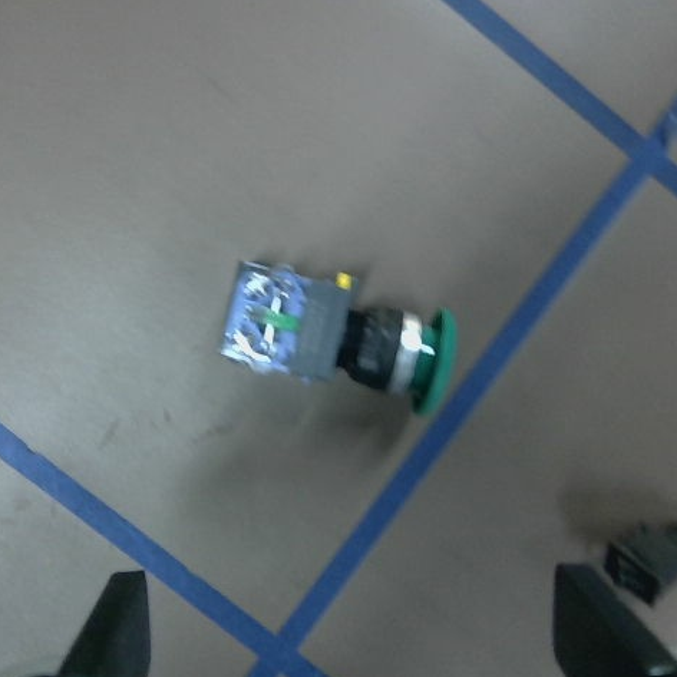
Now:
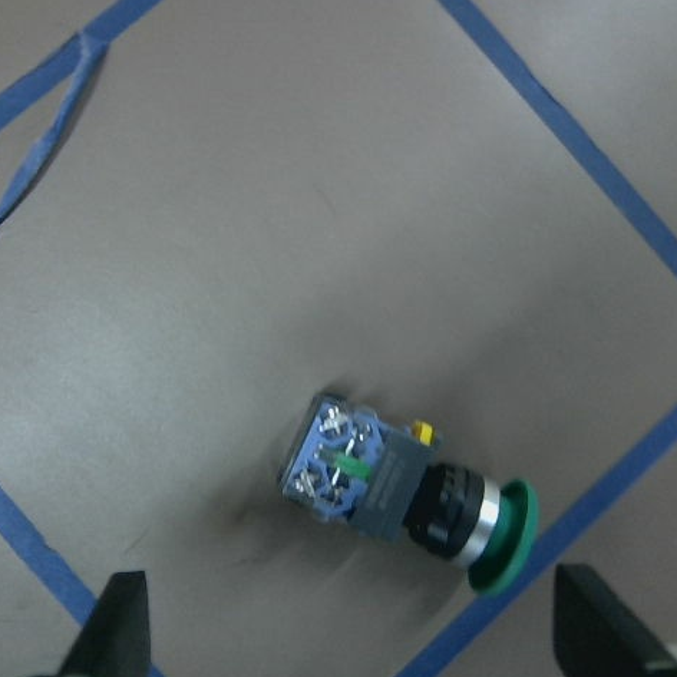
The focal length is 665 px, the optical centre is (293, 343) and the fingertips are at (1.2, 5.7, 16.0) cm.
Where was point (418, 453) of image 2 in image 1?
[336, 297]
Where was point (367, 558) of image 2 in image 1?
[322, 409]
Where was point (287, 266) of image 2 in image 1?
[193, 157]
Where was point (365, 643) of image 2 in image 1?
[337, 484]
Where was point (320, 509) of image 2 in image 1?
[259, 364]
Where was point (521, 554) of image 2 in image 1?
[445, 370]
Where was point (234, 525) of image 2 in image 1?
[196, 400]
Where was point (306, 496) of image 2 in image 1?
[244, 355]
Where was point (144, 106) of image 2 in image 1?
[29, 31]
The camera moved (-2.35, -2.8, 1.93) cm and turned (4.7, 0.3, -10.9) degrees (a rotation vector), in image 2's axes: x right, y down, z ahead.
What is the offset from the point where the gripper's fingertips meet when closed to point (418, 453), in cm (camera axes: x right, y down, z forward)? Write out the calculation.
Match in image 1: (336, 297)
Lens distortion: small
Without the rotation = (336, 297) rotated by (-4.7, -0.3, 10.9) degrees = (335, 360)
Disparity in y = 360 - 453 = -93 px
Pixels from centre = 360 - 343 = 17 px
Depth = (focal length * move down - pixels from centre * move ahead) / disparity = (665 * (-2.8) - 17 * 1.93) / (-93) = (-1862 - 32.81) / (-93) = -1894.81 / (-93) = 20.4 cm
Right of the camera = (x - centre x) * depth / focal length = (418 - 293) * 20.4 / 665 = 3.8 cm
Down from the camera = (y - centre y) * depth / focal length = (453 - 343) * 20.4 / 665 = 3.4 cm
Offset = (right, down, depth) - fingertips = (3.8, 3.4, 20.4) - (1.2, 5.7, 16.0) = (2.6, -2.3, 4.4) cm
Is that point where the fingertips would close? no
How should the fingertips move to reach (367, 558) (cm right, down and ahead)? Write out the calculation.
Match in image 1: (322, 409)
Lens distortion: small
Without the rotation = (322, 409) rotated by (-4.7, -0.3, 10.9) degrees = (300, 468)
Disparity in y = 468 - 558 = -90 px
Pixels from centre = 468 - 343 = 125 px
Depth = (focal length * move down - pixels from centre * move ahead) / disparity = (665 * (-2.8) - 125 * 1.93) / (-90) = (-1862 - 241.25) / (-90) = -2103.25 / (-90) = 23.4 cm
Right of the camera = (x - centre x) * depth / focal length = (367 - 293) * 23.4 / 665 = 2.6 cm
Down from the camera = (y - centre y) * depth / focal length = (558 - 343) * 23.4 / 665 = 7.6 cm
Offset = (right, down, depth) - fingertips = (2.6, 7.6, 23.4) - (1.2, 5.7, 16.0) = (1.4, 1.9, 7.4) cm
Is that point where the fingertips would close? no
